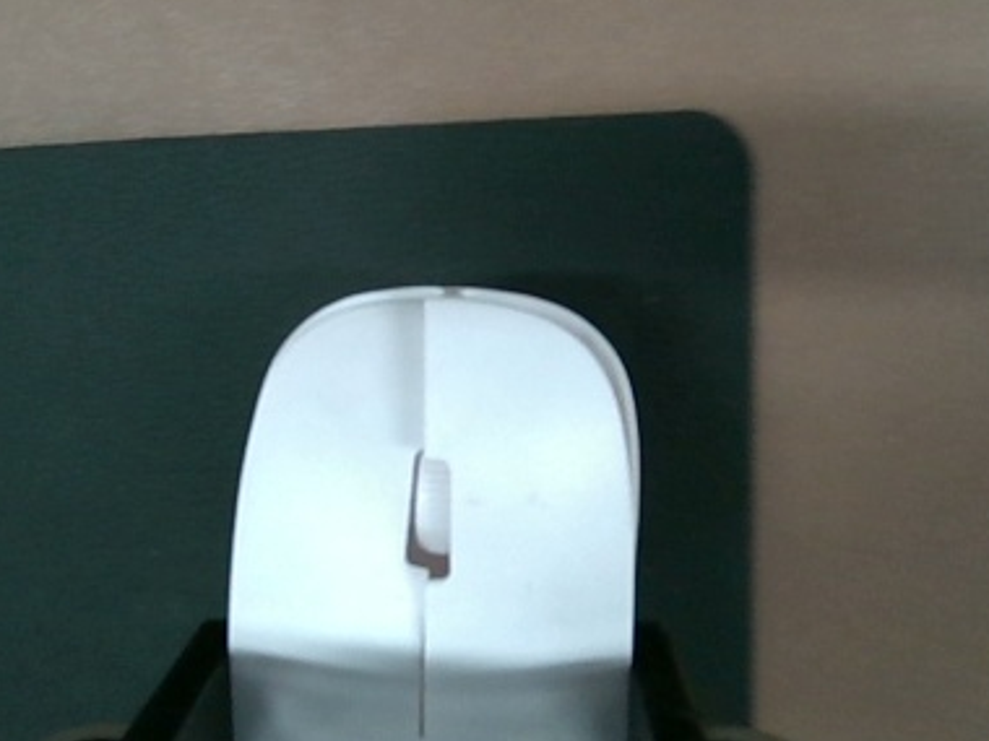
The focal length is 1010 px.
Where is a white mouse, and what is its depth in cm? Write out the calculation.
Pixel: (430, 612)
Endpoints: (230, 613), (633, 613)
Size in pixels = 633 - 230 = 403 px
True size ~ 5.4 cm
Distance = focal length * true size / size in pixels = 1010 * 5.4 / 403 = 13.5 cm
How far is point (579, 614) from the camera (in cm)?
13.3
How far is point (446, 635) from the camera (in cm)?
13.3
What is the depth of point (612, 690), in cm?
13.4
